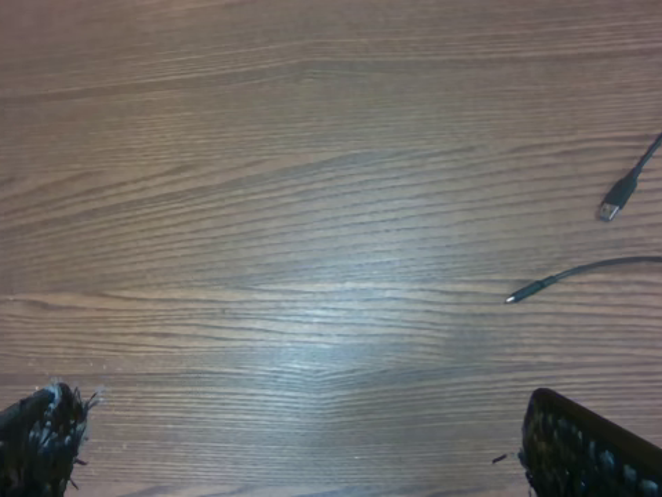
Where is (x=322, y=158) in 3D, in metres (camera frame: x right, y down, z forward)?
(-0.009, -0.085, 0.420)

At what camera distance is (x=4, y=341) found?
397 millimetres

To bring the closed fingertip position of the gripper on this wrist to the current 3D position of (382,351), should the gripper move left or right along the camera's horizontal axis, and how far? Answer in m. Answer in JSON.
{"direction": "right", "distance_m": 0.048}

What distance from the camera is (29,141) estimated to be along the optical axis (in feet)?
1.449

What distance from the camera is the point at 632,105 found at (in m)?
0.416

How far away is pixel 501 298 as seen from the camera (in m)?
0.384

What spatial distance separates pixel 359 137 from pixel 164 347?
26.1 cm

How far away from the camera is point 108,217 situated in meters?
0.419

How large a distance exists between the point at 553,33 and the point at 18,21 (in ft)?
1.856

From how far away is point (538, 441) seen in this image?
0.302ft

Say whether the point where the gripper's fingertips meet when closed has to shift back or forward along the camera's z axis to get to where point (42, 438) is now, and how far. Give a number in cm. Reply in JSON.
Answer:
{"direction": "back", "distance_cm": 2.0}

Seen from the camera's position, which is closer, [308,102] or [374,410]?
[374,410]

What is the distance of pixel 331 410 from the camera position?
1.219 ft

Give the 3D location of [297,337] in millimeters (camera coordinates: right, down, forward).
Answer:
(-30, 77, 386)

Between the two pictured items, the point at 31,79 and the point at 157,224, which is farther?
the point at 31,79

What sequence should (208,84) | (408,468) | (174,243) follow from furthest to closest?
(208,84)
(174,243)
(408,468)

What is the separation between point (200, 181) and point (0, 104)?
0.807 feet

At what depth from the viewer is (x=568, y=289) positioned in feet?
1.258

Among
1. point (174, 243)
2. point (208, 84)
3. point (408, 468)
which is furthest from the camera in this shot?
point (208, 84)

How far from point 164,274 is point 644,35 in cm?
50.2

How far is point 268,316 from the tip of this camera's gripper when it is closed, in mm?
301

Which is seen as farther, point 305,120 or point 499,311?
point 305,120

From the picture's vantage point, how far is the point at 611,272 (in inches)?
15.16

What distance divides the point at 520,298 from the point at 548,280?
0.091 feet

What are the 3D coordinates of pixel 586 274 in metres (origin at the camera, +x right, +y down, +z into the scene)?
(0.215, 0.021, 0.386)

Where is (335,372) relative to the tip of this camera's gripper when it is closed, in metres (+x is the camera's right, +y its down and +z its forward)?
(0.008, 0.070, 0.283)

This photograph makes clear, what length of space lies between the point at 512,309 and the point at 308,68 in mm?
296
